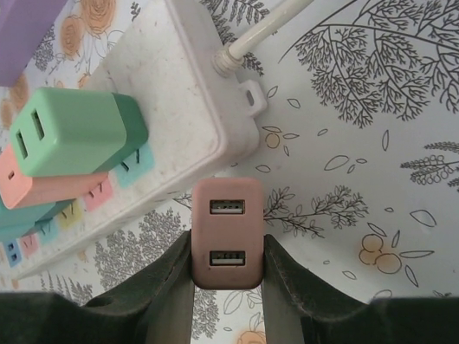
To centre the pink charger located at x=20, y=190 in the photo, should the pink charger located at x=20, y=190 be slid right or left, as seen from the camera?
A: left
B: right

B

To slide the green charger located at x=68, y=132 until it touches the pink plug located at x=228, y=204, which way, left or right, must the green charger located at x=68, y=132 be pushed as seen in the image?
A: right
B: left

A

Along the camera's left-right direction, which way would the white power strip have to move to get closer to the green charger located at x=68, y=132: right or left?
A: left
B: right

A

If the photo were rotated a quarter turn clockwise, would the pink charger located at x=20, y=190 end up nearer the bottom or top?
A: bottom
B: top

B

